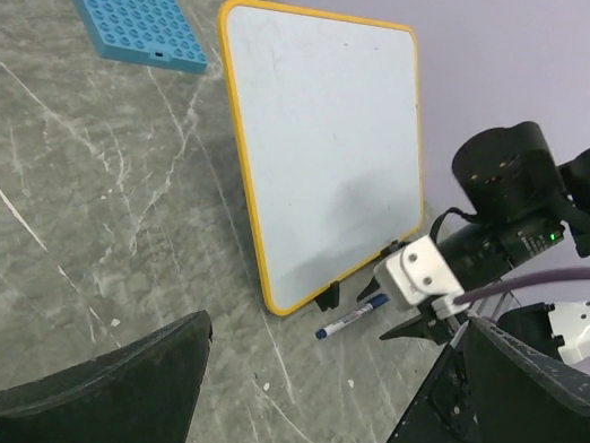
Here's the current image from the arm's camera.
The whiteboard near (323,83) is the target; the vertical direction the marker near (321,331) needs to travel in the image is up.
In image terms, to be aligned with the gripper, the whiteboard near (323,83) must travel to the right.
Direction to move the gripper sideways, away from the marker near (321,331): right.
